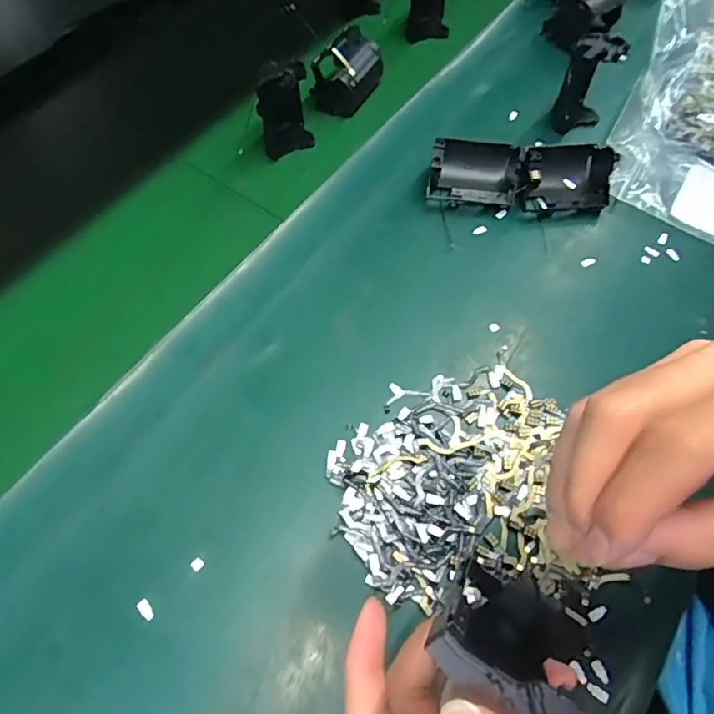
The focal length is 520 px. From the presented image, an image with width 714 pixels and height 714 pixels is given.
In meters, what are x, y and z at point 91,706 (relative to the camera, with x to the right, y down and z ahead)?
(-0.139, 0.182, 0.272)

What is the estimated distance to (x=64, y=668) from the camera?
0.914 feet

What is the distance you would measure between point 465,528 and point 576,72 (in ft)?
1.25

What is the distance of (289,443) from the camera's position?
33.7 centimetres

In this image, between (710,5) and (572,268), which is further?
(710,5)

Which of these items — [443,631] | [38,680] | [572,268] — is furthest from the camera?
[572,268]

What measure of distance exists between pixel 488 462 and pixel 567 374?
89 mm

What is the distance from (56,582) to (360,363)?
0.738ft

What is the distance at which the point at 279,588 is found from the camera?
30.3 centimetres

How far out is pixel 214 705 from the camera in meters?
0.28

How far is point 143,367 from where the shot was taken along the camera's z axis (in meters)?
0.35

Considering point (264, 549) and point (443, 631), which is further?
point (264, 549)

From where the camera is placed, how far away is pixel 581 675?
0.29m

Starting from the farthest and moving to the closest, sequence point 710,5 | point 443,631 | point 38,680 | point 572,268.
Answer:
point 710,5 → point 572,268 → point 38,680 → point 443,631

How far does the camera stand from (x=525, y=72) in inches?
19.79

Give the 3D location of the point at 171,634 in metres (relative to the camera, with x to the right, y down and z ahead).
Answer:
(-0.103, 0.154, 0.291)

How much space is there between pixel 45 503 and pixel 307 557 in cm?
15.8

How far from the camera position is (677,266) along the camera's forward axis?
417 mm

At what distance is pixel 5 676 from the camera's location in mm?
273

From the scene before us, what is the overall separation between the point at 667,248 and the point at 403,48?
33.8cm

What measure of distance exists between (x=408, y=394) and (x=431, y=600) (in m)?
0.13

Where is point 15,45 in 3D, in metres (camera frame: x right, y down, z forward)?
(-0.543, -0.496, 0.819)
